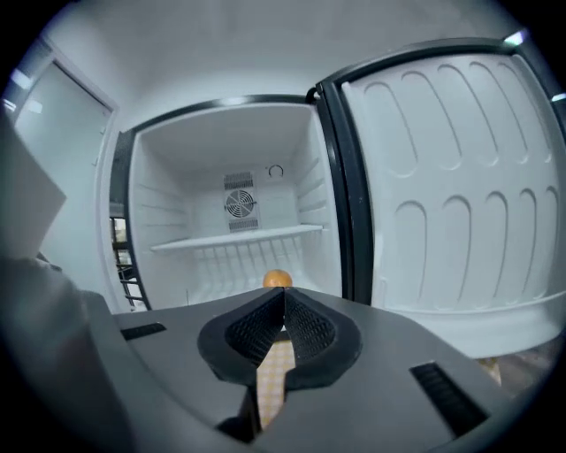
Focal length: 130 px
Which is nearer to the camera, would you say: the spot at x=205, y=226 or the orange? Answer "n/a" if you can't see it.
orange
